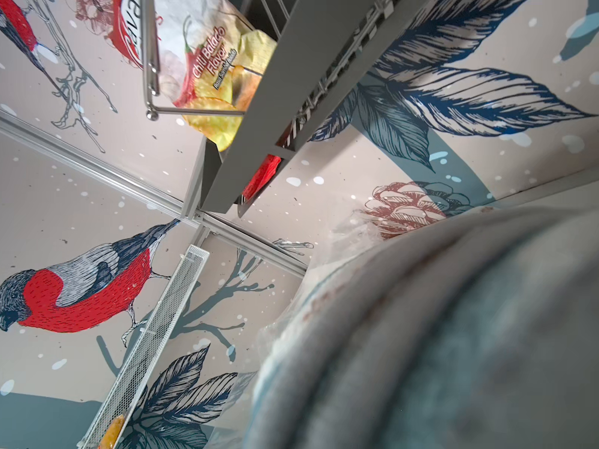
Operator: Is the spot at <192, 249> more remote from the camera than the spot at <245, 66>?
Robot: Yes
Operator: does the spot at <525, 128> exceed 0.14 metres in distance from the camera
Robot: Yes
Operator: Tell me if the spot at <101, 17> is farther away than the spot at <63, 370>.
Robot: No
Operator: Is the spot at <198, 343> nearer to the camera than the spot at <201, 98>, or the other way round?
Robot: spot at <201, 98>
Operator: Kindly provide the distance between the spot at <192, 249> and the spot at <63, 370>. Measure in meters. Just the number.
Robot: 0.351
